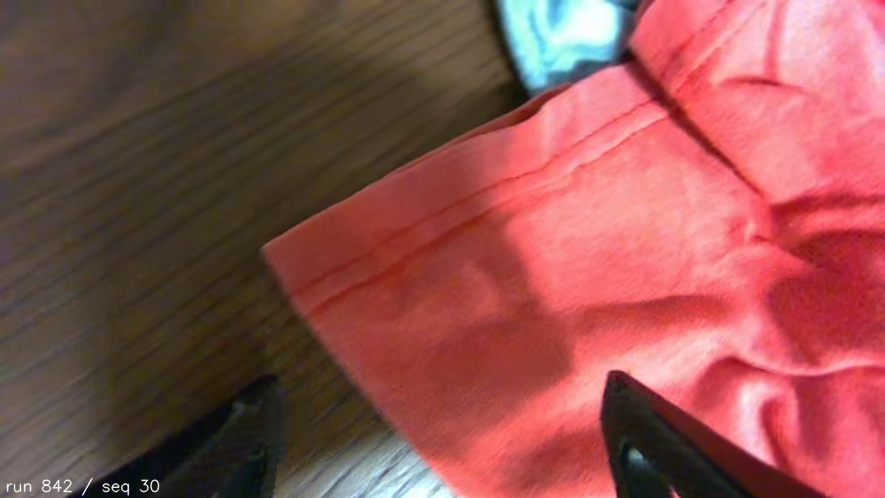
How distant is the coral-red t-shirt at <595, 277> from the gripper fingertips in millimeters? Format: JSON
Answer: {"estimate_mm": 53}
